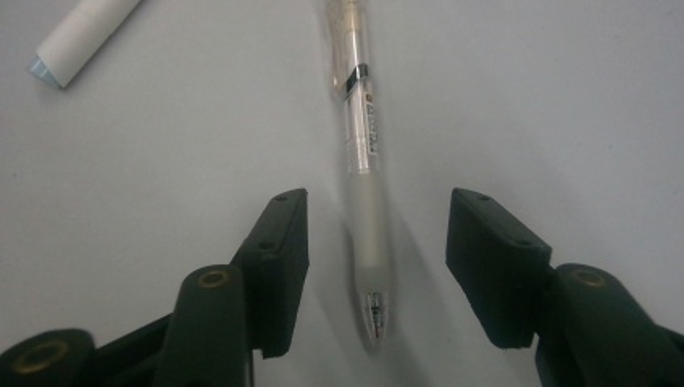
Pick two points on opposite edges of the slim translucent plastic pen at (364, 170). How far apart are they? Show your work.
Actual size ≈ 1.1 cm
Endpoints: (348, 172), (379, 169)
Size in the image = √((379 - 348)² + (172 - 169)²) = 31 px
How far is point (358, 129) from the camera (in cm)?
12.2
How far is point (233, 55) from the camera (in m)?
0.137
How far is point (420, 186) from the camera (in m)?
0.126
